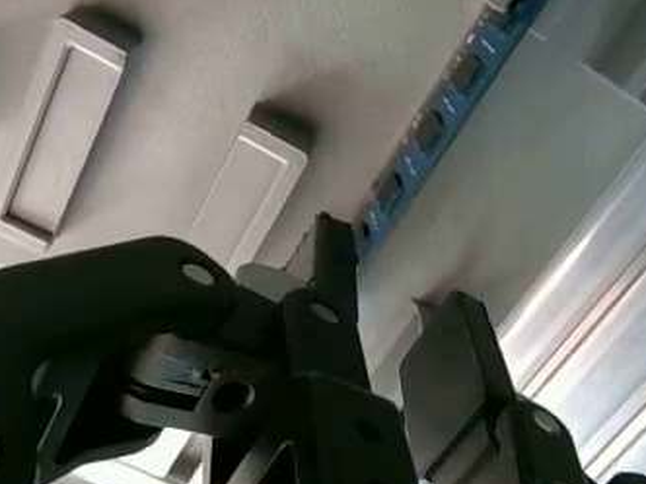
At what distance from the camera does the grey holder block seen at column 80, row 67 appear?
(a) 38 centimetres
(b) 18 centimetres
(b)
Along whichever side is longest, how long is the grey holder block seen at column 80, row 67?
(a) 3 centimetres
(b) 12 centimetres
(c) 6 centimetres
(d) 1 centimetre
(c)
